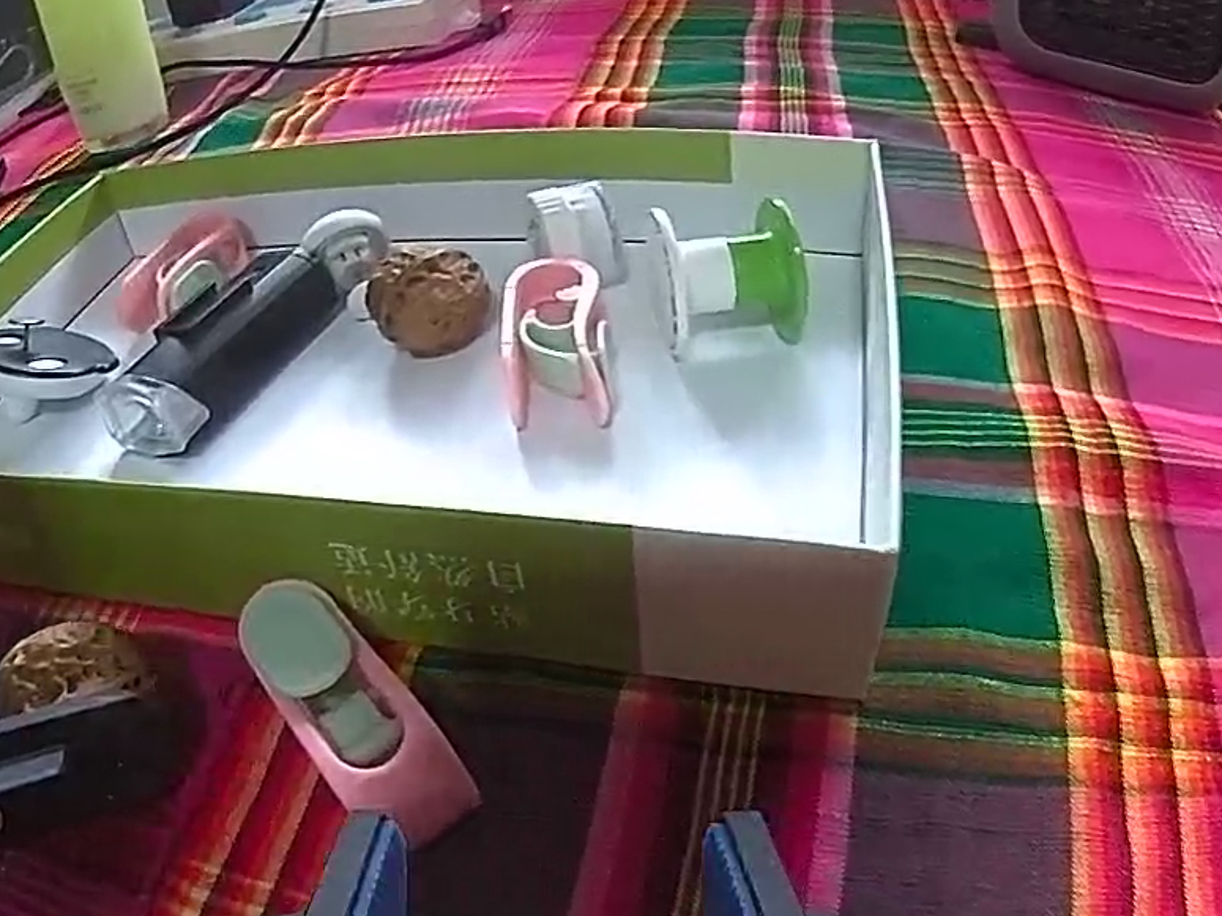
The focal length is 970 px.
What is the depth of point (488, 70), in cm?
37.9
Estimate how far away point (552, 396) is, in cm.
21.6
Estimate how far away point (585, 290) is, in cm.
21.3
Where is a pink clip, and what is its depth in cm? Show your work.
Pixel: (554, 333)
Endpoints: (500, 346), (607, 340)
Apparent size = sqrt((607 - 500)^2 + (346 - 340)^2) = 107 px
Actual size: about 2.3 cm
Depth = focal length * actual size / apparent size = 970 * 2.3 / 107 = 20.9 cm
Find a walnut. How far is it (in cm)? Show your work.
Pixel: (423, 297)
Endpoints: (368, 304), (491, 304)
Apparent size = 491 - 368 = 123 px
Actual size: about 2.9 cm
Depth = focal length * actual size / apparent size = 970 * 2.9 / 123 = 22.9 cm
